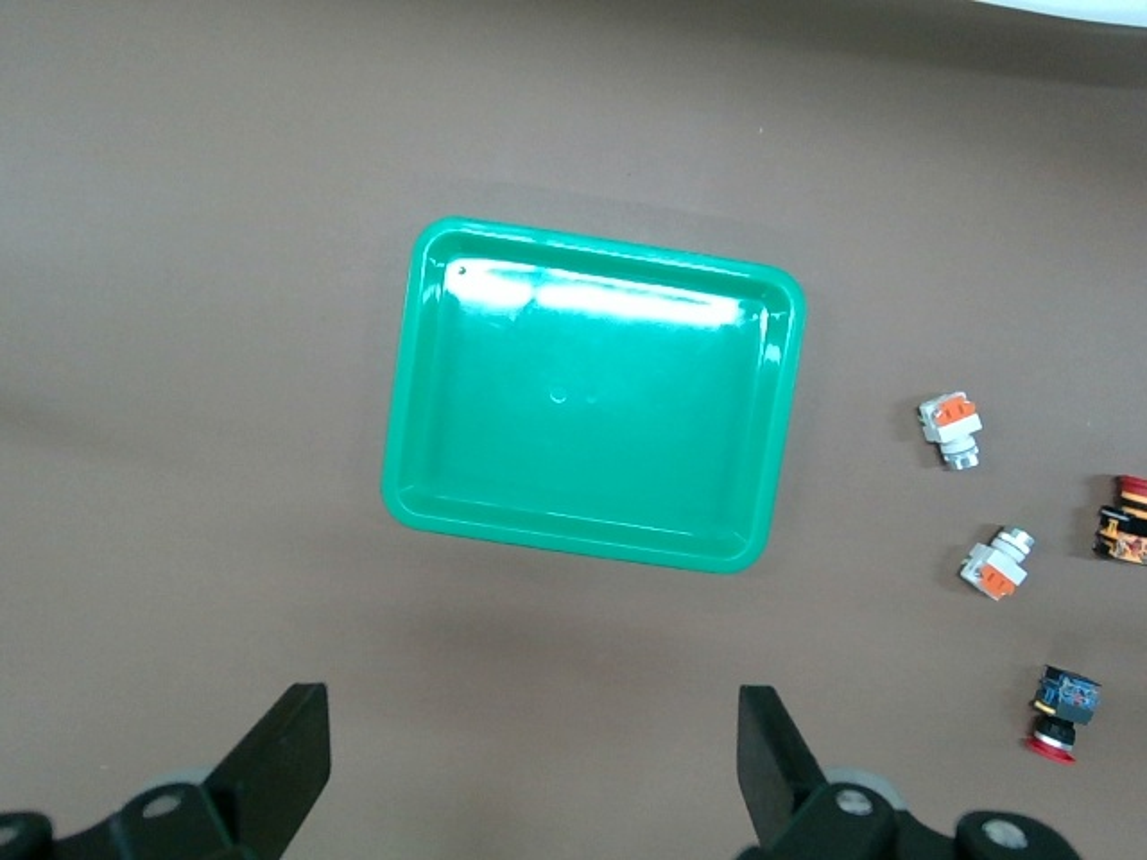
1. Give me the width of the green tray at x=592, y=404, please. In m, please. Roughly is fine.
Around 0.33 metres.
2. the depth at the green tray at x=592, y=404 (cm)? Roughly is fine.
Around 61 centimetres.
